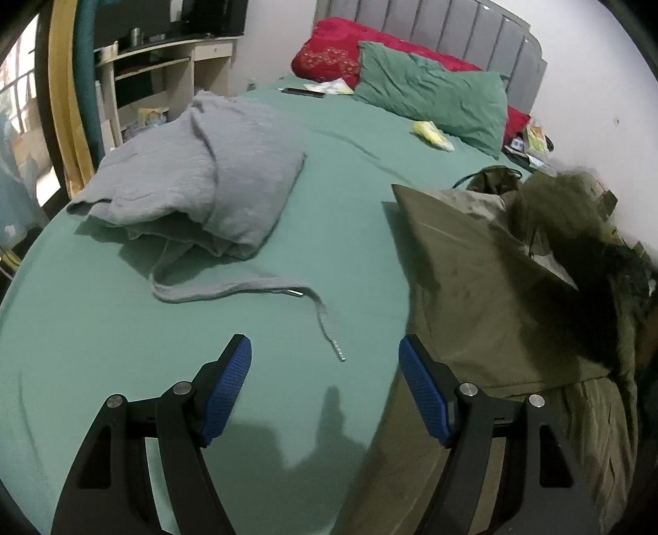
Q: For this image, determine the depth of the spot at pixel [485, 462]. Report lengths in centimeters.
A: That's 4.1 centimeters.
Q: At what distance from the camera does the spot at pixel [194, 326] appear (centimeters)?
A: Close to 19.1 centimeters.
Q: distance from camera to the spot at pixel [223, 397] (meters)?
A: Looks like 0.076 meters.
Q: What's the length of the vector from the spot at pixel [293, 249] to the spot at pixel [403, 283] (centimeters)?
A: Best guess: 12.0 centimeters.
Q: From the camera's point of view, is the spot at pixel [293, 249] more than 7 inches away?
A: Yes
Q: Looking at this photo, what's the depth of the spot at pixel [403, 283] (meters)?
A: Roughly 0.262 meters.
